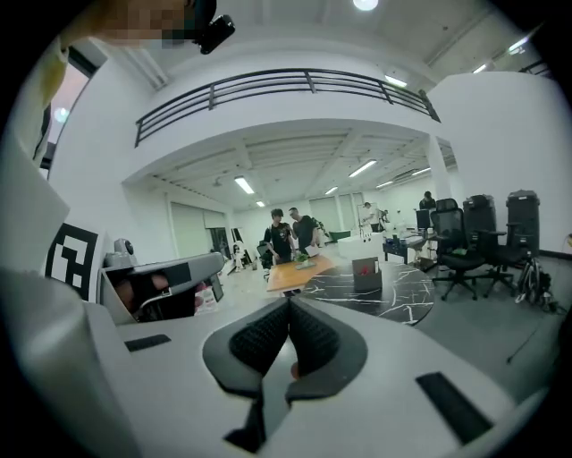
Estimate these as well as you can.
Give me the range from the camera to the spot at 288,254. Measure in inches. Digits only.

106.7

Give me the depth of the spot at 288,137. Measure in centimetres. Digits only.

208.6

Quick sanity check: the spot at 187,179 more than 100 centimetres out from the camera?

Yes

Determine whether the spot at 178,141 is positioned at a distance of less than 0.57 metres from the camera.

No

